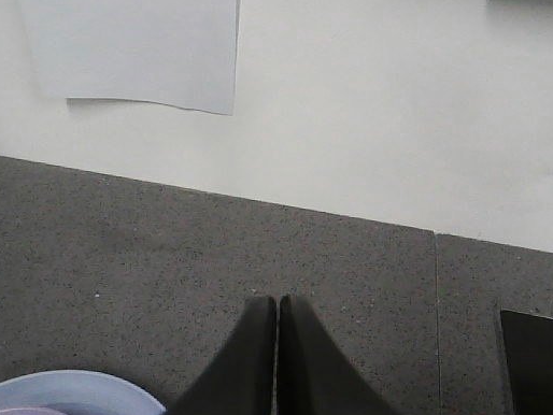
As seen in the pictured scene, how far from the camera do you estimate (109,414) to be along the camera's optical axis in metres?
0.404

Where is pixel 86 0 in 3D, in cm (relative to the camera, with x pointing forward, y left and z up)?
(50.6, 18.0, 19.7)

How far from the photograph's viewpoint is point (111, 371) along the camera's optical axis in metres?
0.448

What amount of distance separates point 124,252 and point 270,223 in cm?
16.1

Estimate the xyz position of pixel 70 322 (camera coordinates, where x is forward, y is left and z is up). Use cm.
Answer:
(48.5, 18.6, -10.4)

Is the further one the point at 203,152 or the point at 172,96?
the point at 203,152

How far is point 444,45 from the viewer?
478 millimetres

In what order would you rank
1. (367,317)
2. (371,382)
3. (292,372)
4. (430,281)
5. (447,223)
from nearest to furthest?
(292,372) → (371,382) → (367,317) → (430,281) → (447,223)

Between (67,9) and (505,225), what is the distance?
1.640 ft

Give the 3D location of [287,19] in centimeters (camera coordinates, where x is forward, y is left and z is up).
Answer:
(49.4, -1.1, 17.5)

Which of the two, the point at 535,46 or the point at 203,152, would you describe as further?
the point at 203,152

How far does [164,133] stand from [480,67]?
1.111ft

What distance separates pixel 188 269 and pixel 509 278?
1.082ft

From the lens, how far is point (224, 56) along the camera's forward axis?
526 millimetres

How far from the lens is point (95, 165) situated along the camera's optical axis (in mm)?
656

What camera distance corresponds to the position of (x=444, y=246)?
58.5cm

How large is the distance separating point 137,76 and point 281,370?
1.669 ft

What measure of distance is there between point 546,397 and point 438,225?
0.694ft

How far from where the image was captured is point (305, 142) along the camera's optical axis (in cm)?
57.1

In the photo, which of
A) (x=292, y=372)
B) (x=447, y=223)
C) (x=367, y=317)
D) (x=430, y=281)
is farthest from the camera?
(x=447, y=223)

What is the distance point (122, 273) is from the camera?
533 mm

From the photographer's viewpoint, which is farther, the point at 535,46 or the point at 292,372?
the point at 535,46

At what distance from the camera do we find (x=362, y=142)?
0.556 metres
